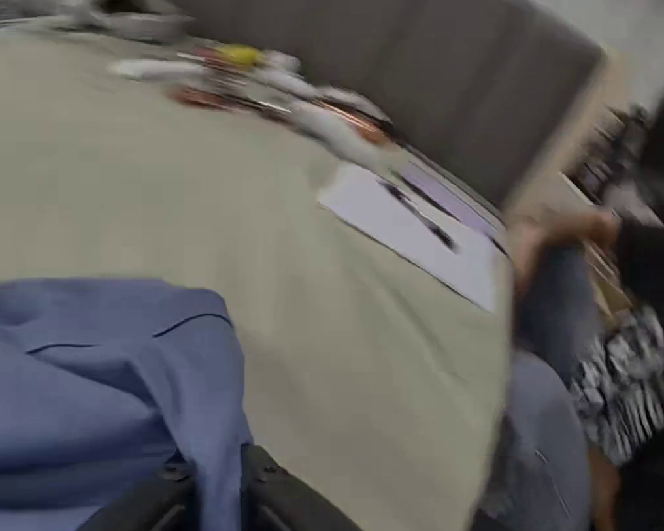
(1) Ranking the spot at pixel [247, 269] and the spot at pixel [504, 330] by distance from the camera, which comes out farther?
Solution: the spot at pixel [504, 330]
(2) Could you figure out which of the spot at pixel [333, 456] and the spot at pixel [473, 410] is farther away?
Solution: the spot at pixel [473, 410]
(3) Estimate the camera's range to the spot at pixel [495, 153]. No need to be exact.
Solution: 60 centimetres
